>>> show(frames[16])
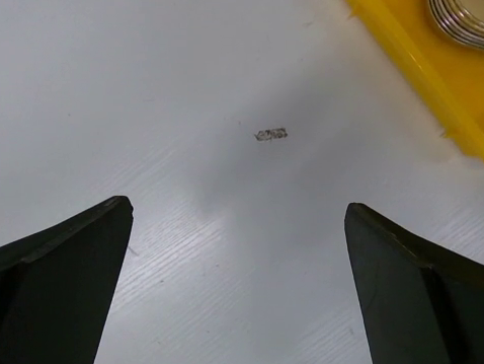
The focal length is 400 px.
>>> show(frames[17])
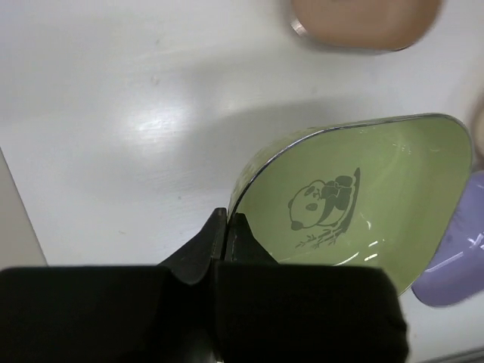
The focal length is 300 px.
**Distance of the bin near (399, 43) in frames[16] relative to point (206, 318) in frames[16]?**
0.303 m

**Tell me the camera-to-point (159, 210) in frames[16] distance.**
0.385 m

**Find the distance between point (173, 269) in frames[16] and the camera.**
0.386 m

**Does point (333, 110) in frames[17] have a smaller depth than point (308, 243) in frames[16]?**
yes

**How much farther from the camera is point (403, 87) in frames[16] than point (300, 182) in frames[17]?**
0.217 m

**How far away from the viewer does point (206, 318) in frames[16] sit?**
0.386 m

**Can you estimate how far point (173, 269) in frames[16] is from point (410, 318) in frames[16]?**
0.319 m

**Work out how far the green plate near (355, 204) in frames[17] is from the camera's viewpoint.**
0.188 m

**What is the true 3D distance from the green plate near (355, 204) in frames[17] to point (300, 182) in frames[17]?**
0.047 m

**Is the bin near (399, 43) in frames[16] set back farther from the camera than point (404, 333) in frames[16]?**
yes

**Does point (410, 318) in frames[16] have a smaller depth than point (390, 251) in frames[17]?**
yes

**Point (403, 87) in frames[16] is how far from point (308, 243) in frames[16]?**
0.180 m

